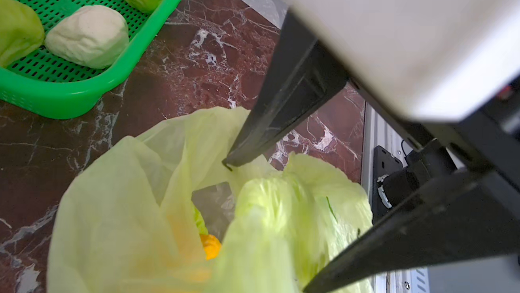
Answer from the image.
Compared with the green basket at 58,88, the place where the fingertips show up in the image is lower.
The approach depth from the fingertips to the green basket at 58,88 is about 0.142 metres.
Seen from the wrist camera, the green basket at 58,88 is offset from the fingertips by 0.172 metres to the left.
